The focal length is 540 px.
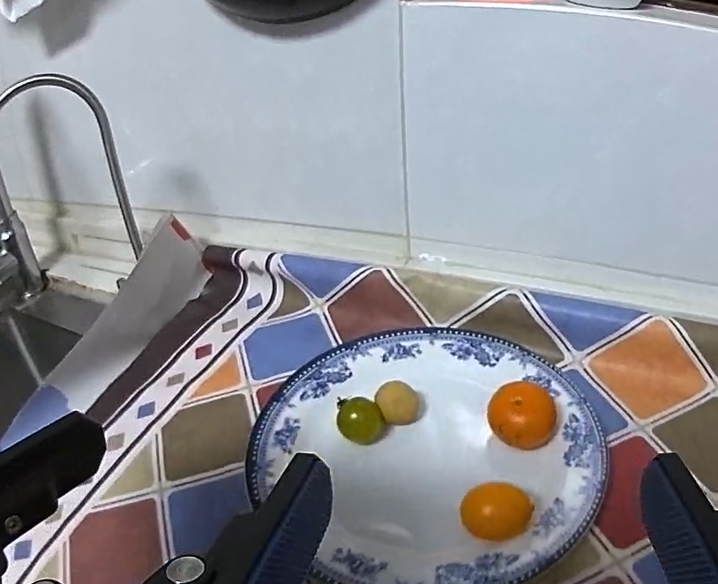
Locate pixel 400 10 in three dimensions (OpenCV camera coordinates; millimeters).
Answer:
(20, -195, 341)

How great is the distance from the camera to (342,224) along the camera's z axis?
46.3 cm

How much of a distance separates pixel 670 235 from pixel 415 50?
22.4cm

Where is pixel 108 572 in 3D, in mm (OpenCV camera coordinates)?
(-161, 162, 273)

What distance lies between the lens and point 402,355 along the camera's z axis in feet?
1.296

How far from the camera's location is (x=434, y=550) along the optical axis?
0.863ft

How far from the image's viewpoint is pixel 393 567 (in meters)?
0.253

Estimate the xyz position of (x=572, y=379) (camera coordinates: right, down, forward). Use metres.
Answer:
(0.150, 0.063, 0.361)

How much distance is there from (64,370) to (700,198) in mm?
506

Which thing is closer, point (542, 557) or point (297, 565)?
point (297, 565)

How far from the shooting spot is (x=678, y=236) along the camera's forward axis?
333mm

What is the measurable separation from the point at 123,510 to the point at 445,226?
0.314 metres

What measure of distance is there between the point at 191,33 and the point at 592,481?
0.463 m

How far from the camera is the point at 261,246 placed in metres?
0.495

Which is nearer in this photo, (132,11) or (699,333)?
(699,333)

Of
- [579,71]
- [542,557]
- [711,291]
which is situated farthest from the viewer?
[711,291]

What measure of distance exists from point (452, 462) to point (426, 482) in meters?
0.022

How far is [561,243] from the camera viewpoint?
1.254 ft

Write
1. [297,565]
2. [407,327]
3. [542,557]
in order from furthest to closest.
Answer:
1. [407,327]
2. [542,557]
3. [297,565]

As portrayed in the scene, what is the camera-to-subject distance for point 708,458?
0.919ft

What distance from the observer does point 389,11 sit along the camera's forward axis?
13.59 inches

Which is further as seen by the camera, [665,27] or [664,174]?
[664,174]

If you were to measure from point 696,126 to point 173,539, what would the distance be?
1.369ft
